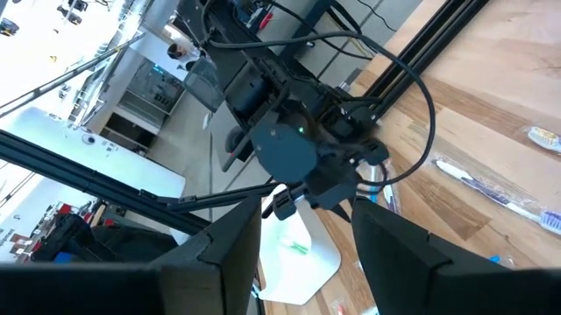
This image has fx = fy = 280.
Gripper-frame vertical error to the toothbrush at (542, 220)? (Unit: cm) Down 10.5 cm
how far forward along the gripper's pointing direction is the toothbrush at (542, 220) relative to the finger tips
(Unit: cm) Roughly 15.4 cm
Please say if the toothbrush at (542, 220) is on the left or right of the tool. Right
